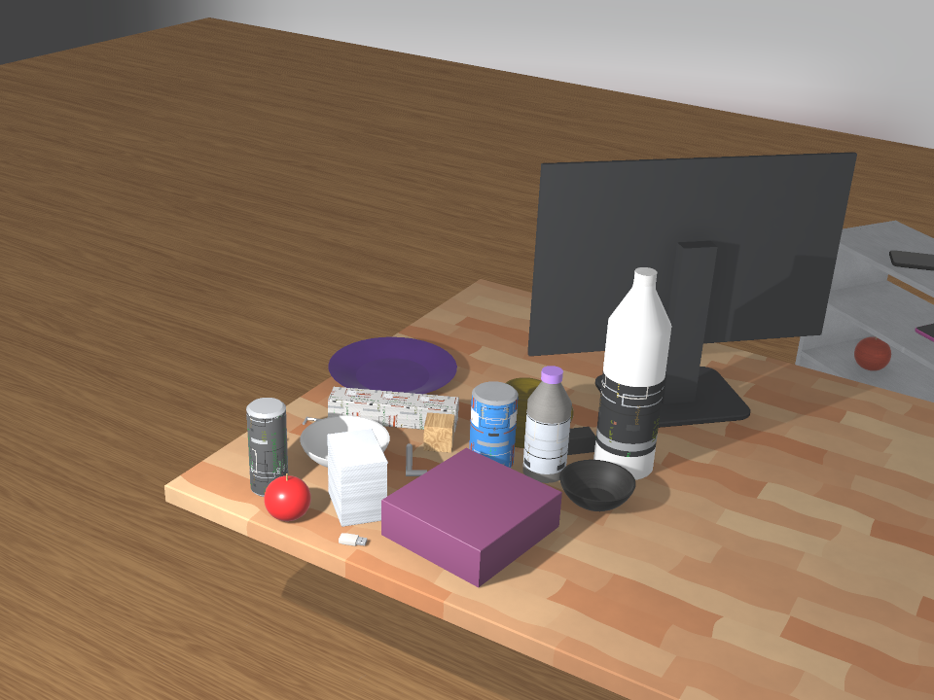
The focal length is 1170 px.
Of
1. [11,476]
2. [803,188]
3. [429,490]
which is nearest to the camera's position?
[429,490]

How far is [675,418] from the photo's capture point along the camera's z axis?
6.071 ft

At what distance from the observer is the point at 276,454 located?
1.60 meters

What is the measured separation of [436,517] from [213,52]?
18.663 ft

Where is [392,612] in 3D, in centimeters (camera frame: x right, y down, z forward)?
(-15.4, 54.3, 242.3)

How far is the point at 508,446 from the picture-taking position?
5.542 ft

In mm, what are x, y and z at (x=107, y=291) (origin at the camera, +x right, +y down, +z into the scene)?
(-1152, -189, 3763)

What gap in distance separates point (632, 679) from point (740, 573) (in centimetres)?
26.1

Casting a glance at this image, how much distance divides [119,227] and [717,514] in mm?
3138

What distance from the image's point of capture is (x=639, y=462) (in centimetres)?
169.4

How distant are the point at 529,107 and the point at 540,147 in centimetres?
66.1

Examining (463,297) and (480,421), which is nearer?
(480,421)

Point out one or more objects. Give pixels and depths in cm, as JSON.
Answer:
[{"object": "hex key", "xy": [410, 463], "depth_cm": 170.8}, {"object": "bowl", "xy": [596, 484], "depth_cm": 167.9}]

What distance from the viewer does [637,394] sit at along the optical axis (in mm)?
1640

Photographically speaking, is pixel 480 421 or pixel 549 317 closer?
pixel 480 421

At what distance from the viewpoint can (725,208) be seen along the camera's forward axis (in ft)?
5.85

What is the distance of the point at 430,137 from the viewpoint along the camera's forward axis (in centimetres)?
538.1

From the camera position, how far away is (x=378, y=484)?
1563 mm
